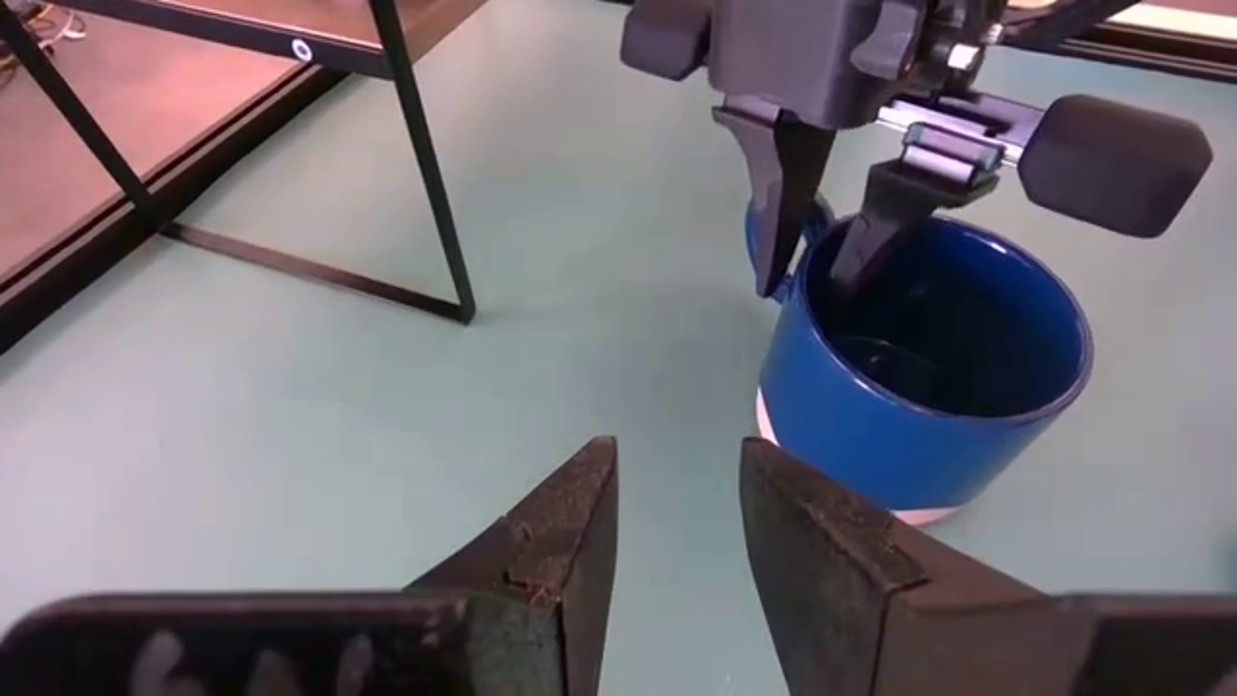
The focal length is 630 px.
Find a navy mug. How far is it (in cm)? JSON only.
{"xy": [920, 376], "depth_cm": 26.2}
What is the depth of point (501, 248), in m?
0.361
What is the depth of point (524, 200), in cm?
38.9
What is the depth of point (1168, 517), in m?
0.267
